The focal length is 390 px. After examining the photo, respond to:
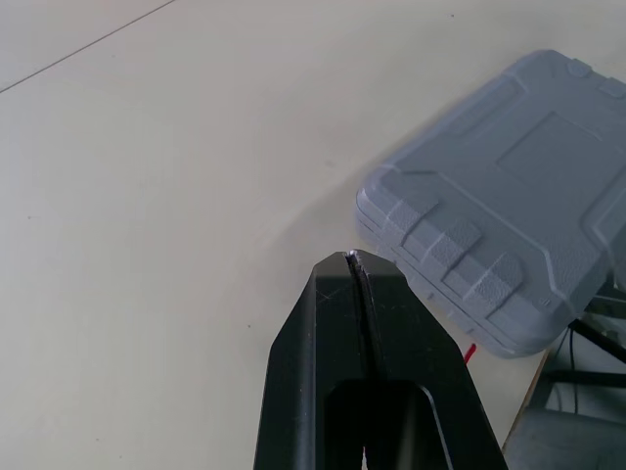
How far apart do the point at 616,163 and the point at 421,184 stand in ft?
0.37

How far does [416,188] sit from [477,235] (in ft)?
0.12

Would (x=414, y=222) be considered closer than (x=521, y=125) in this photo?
Yes

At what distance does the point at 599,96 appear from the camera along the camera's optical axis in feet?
0.76

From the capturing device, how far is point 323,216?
0.22 metres

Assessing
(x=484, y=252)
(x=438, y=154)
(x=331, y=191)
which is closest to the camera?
(x=484, y=252)

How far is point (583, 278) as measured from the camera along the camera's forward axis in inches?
6.42

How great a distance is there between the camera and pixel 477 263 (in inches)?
6.43

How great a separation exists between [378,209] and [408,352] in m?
0.13

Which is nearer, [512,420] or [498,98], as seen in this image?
[512,420]

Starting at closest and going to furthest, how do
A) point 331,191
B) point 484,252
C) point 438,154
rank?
point 484,252, point 438,154, point 331,191

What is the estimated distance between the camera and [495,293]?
0.522ft

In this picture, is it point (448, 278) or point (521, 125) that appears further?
point (521, 125)

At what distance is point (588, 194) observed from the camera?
0.612 feet

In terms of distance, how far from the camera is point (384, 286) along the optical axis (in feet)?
0.24

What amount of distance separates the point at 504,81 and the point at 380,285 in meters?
0.22

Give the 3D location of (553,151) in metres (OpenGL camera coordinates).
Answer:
(0.129, 0.043, -0.202)

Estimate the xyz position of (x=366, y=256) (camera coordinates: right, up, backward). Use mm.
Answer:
(12, -5, -89)

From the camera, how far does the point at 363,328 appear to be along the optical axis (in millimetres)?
65

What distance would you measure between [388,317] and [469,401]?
0.02 meters

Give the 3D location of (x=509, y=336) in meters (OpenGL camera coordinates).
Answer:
(0.084, -0.045, -0.162)

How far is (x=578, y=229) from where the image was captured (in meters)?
0.17

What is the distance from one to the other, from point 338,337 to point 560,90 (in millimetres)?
248
